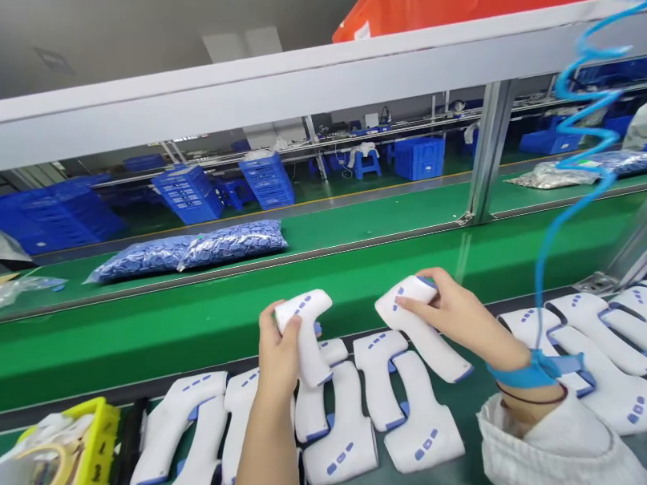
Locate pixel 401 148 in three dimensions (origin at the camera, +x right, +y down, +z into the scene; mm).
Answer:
(1168, -1881, 3629)

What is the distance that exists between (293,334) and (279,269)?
12.61 inches

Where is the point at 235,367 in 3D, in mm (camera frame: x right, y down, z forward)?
(-145, 274, 425)

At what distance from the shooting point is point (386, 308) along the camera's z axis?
1.070 feet

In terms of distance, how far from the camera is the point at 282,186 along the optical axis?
11.214 ft

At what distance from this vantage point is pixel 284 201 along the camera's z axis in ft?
11.560

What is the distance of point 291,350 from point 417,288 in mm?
182

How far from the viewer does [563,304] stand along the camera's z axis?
0.411m

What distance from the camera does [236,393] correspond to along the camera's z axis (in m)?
0.384

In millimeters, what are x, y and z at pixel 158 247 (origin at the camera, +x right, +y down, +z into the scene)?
(-539, 21, 825)

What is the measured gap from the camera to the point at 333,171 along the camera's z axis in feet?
15.250

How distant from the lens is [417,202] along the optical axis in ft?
3.330

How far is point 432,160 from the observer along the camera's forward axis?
331.5 centimetres

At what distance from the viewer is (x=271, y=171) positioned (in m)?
3.067
